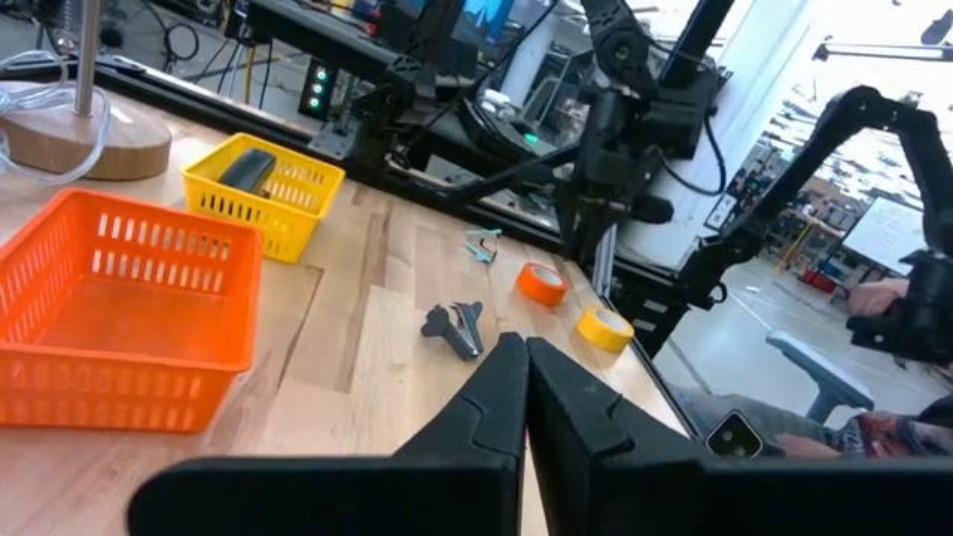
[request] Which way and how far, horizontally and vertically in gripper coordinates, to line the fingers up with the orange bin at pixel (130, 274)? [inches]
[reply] 9.7 inches left, then 2.2 inches down
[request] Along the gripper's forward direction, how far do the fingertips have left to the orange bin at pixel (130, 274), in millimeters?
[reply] Roughly 205 millimeters
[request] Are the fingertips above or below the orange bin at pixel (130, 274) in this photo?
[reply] Below
